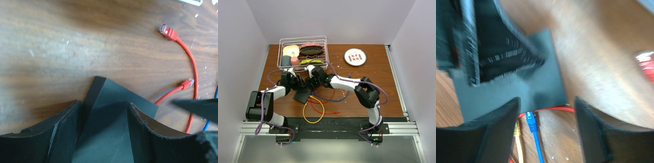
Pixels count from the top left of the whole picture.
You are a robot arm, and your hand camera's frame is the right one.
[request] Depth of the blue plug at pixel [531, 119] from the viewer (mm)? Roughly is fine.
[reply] around 188 millimeters
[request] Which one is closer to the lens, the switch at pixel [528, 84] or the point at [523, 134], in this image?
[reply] the switch at pixel [528, 84]
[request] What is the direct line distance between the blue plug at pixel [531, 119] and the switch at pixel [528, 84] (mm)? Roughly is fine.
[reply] around 49 millimeters
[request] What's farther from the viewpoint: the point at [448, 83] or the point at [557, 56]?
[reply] the point at [448, 83]
